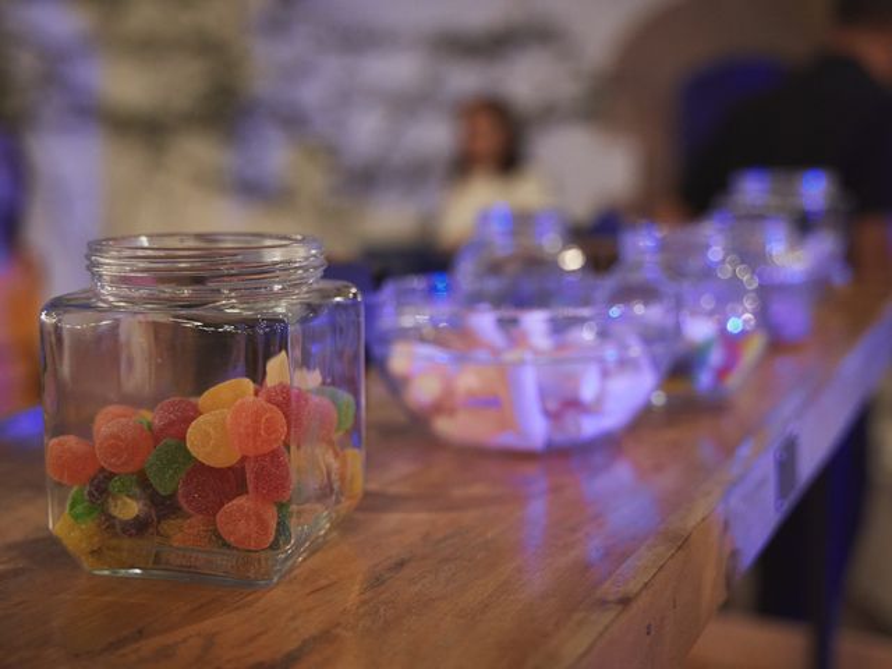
Prompt: How far does the pile of gummy candy @ x=200, y=470 lie from the point of view of this shot (cm)?
Response: 64.2 centimeters

Prompt: How far does the orange gummy candy @ x=248, y=523 lie from the point of view of this shot (cm)?
Response: 64.5 centimeters

Prompt: How far does the yellow gummy candy @ x=212, y=441 lie from the point of view of this shot (cm)?
Response: 63.7 centimeters

Prompt: How far does the glass jar @ x=202, y=407 lie from the point of view of this shot (cm)?
Response: 64.8 centimeters

